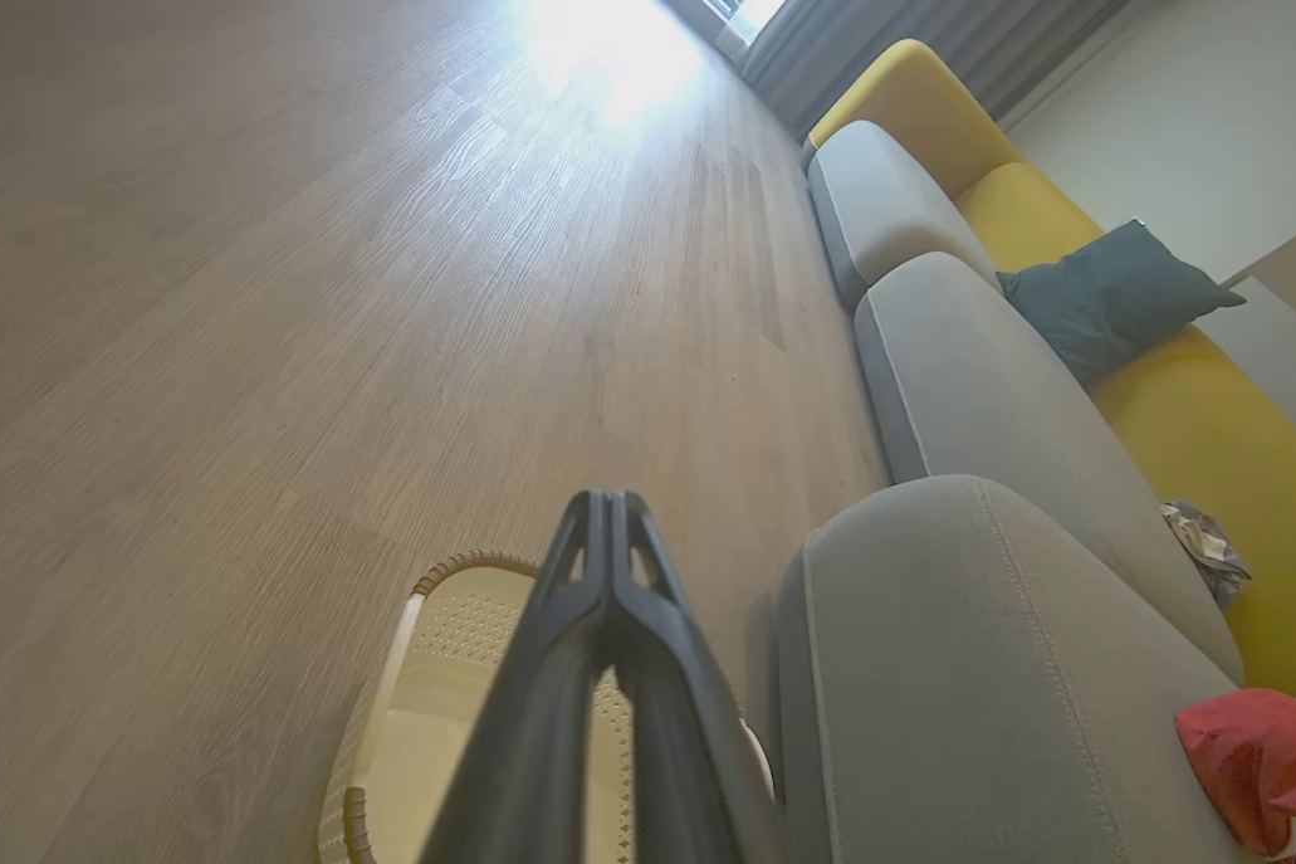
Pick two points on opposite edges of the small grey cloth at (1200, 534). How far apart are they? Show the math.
Real size ~ 18.8 cm
Endpoints: (1179, 501), (1237, 594)
Apparent size = sqrt((1237 - 1179)**2 + (594 - 501)**2) = 110 px
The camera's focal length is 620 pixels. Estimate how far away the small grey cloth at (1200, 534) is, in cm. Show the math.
Distance from the camera = focal length * real size / apparent size = 620 * 18.8 / 110 = 106.0 cm
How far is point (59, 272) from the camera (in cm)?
50.0
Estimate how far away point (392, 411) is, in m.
0.632
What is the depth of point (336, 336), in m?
0.640
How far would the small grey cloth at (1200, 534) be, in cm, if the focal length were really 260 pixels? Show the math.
Distance from the camera = focal length * real size / apparent size = 260 * 18.8 / 110 = 44.4 cm
